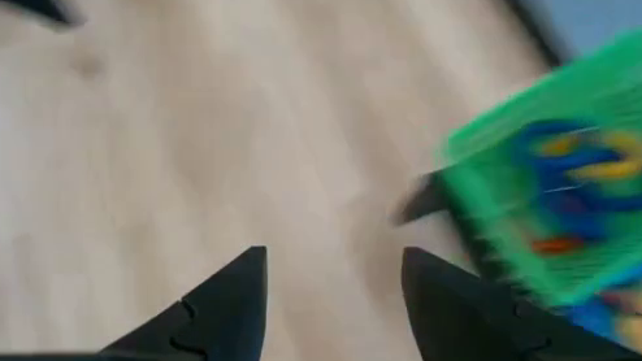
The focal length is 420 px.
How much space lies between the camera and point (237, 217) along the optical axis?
1.511 ft

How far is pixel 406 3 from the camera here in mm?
537

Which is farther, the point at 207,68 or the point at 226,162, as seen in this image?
the point at 207,68

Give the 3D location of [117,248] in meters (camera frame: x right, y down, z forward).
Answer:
(-0.224, 0.075, 0.452)

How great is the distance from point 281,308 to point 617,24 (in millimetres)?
524

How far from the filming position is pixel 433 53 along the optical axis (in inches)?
20.32

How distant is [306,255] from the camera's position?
44.8 cm

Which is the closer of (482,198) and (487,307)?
(487,307)

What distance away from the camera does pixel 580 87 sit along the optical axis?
0.331m

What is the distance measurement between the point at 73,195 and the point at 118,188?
54 mm

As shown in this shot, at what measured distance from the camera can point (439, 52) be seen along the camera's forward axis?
51.6 centimetres

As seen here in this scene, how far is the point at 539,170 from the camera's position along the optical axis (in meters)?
0.321

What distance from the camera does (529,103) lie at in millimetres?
329

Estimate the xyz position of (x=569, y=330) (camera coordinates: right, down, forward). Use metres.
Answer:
(0.038, 0.023, 0.065)

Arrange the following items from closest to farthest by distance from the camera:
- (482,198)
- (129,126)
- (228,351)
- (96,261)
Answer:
(228,351)
(482,198)
(96,261)
(129,126)

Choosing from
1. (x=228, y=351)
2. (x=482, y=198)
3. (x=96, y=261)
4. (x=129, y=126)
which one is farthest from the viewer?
(x=129, y=126)

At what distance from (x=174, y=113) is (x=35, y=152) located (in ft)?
0.564

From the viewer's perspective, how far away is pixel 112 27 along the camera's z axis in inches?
20.96

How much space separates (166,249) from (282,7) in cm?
33.0

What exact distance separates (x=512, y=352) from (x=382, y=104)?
0.452m

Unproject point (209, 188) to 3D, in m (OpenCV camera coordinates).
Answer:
(-0.126, 0.010, 0.470)

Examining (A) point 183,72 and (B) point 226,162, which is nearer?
(B) point 226,162

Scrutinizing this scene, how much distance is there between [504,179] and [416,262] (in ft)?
0.835
